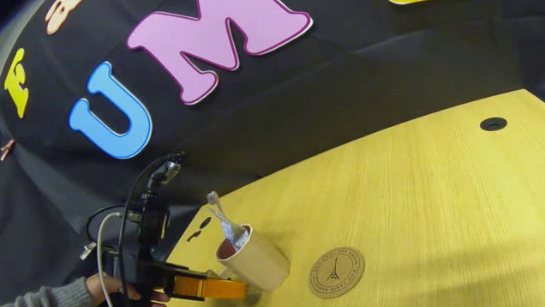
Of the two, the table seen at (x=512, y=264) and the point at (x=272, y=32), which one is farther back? point at (x=272, y=32)
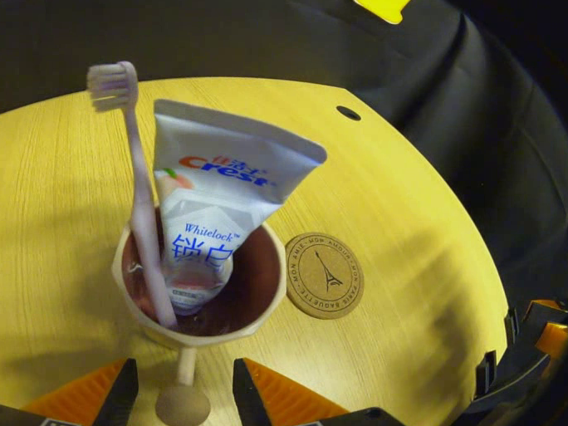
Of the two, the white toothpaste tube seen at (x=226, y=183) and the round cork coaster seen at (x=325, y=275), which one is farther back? round cork coaster
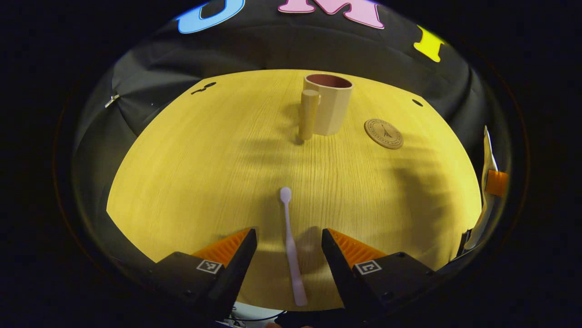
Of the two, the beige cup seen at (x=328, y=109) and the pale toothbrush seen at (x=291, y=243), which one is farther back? beige cup
